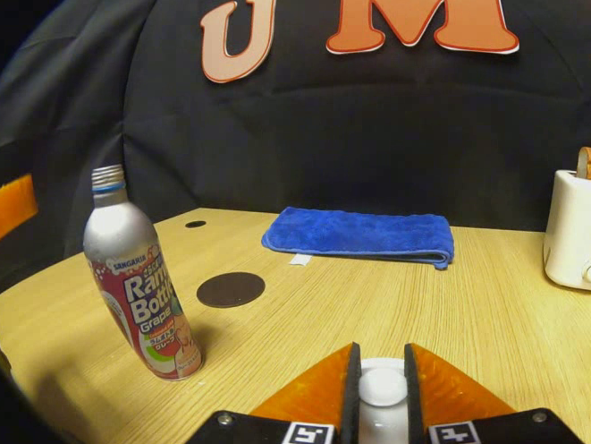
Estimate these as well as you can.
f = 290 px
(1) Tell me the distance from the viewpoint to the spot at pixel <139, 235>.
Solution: Depth: 183 millimeters.
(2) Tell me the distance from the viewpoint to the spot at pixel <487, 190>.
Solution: Depth: 450 millimeters.
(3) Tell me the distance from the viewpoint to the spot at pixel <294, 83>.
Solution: Depth: 563 millimeters.
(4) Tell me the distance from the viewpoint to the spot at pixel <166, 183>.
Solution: Depth: 809 millimeters.
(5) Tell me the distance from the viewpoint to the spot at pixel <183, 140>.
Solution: Depth: 786 millimeters.
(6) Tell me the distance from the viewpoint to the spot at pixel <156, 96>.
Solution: Depth: 792 millimeters.
